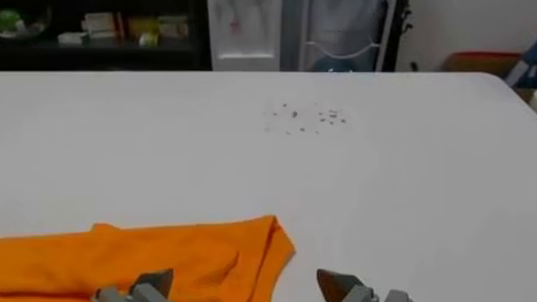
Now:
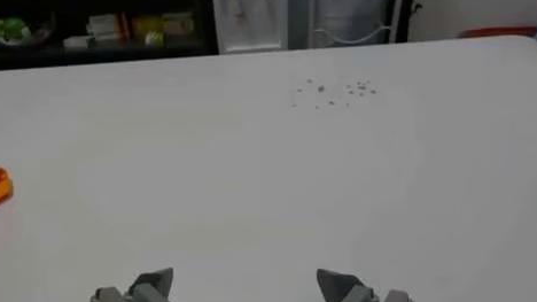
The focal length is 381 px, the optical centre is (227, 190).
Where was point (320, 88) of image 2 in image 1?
[294, 114]
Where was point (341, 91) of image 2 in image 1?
[314, 118]
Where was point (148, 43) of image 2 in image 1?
[142, 44]
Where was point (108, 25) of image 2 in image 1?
[103, 23]
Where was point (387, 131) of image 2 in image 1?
[350, 162]
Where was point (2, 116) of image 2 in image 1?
out of view
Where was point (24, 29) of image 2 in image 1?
[19, 22]
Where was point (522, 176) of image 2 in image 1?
[467, 216]
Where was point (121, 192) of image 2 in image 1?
[92, 207]
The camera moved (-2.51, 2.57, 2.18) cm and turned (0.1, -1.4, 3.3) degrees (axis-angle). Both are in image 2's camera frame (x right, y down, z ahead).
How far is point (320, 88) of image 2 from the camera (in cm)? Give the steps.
Match in image 1: (294, 114)
Lens distortion: small
With the camera's turn undone = (294, 114) rotated by (-0.1, 1.4, -3.3) degrees = (299, 110)
Parallax in y = 110 - 88 = 22 px
Pixels from centre = 110 - 190 = -80 px
Depth = (focal length * move down - pixels from centre * move ahead) / parallax = (381 * 2.57 - (-80) * 2.18) / 22 = (979.17 - (-174.4)) / 22 = 1153.57 / 22 = 52.4 cm
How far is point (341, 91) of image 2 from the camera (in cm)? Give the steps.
Match in image 1: (314, 118)
Lens distortion: small
With the camera's turn undone = (314, 118) rotated by (-0.1, 1.4, -3.3) degrees = (320, 113)
Parallax in y = 113 - 91 = 22 px
Pixels from centre = 113 - 190 = -77 px
Depth = (focal length * move down - pixels from centre * move ahead) / parallax = (381 * 2.57 - (-77) * 2.18) / 22 = (979.17 - (-167.86)) / 22 = 1147.03 / 22 = 52.1 cm
